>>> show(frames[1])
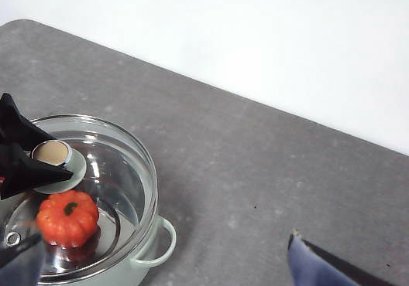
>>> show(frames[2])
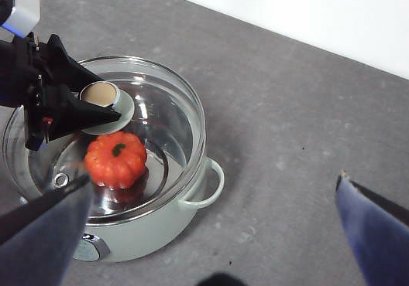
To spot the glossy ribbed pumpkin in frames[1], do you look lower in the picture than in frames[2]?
Yes
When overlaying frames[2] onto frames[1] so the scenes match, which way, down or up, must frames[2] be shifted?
Down
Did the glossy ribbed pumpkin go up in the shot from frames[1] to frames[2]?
Yes
